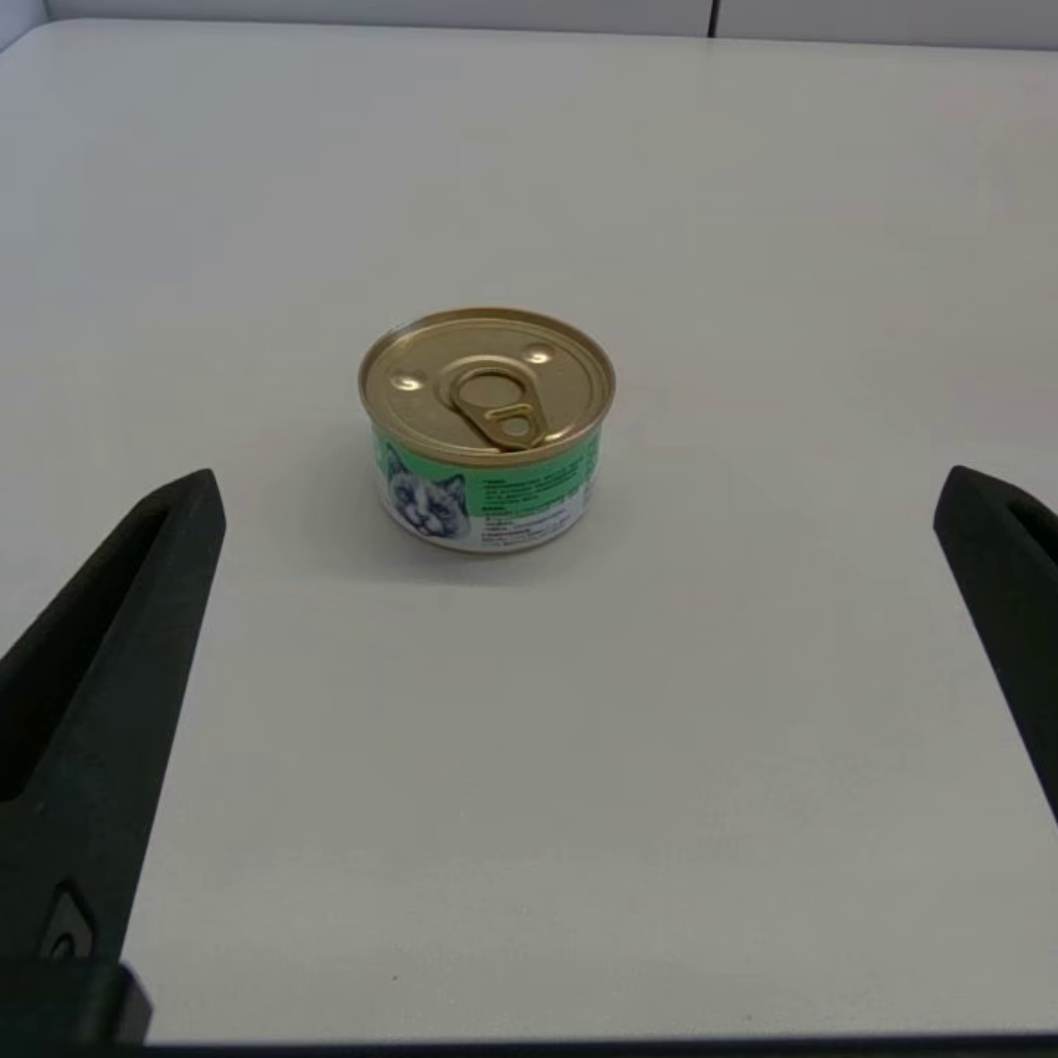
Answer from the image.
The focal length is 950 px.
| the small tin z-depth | 10in |
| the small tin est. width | 2in |
